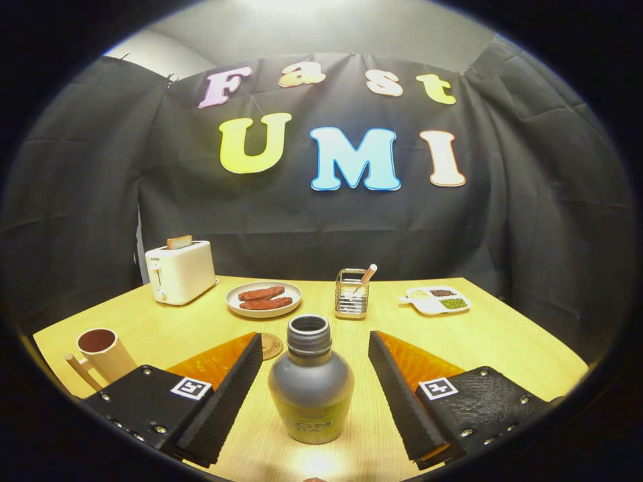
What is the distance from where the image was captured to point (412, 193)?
29.91 inches

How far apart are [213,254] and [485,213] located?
3.888 feet

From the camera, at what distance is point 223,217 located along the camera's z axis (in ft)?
2.82

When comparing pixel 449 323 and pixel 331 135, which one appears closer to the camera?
pixel 449 323

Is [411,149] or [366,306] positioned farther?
[411,149]

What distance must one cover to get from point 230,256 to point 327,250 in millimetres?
411

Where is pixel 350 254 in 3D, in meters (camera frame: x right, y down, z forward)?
(0.108, 0.055, 0.805)

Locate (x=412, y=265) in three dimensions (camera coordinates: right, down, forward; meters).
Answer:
(0.346, 0.104, 0.780)

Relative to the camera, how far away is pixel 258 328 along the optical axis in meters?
0.40

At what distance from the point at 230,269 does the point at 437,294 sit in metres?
0.79

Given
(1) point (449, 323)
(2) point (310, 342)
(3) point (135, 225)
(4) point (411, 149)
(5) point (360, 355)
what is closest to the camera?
(2) point (310, 342)

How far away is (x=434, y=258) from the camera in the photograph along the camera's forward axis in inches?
30.27

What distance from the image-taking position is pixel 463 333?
0.33 meters

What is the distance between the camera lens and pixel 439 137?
0.73 m

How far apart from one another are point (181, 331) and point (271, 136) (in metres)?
0.86

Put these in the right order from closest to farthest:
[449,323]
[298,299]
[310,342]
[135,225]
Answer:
[310,342] < [449,323] < [298,299] < [135,225]

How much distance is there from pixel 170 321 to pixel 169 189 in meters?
0.81

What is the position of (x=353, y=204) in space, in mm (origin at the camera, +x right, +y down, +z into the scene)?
(119, -154, 790)

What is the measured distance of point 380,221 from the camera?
30.82 inches

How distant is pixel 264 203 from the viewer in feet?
2.74

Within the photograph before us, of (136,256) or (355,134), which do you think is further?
(136,256)

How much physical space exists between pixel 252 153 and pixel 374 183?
0.52 meters

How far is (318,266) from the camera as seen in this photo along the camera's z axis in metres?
0.82
